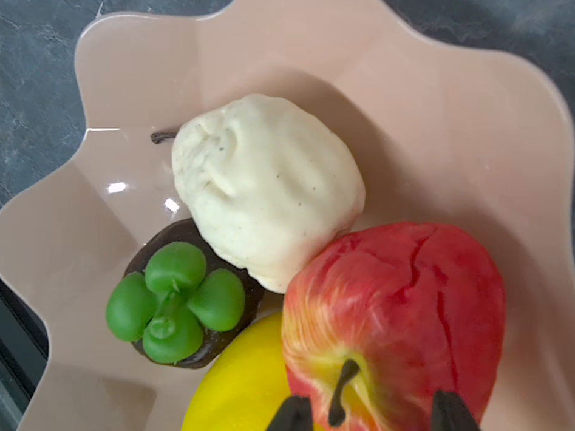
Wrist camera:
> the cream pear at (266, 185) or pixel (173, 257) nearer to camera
I'd say the cream pear at (266, 185).
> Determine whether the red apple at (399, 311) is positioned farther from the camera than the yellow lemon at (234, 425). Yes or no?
No.
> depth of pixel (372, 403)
That's 10.9 cm.
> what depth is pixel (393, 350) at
10.4 cm from the camera.
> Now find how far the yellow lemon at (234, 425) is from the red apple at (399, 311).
Estimated: 8.1 cm.
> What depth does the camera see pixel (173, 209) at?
22.5 cm or so.
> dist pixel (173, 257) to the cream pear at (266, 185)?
Close to 5.3 cm.
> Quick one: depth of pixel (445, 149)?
14.8 cm, roughly.
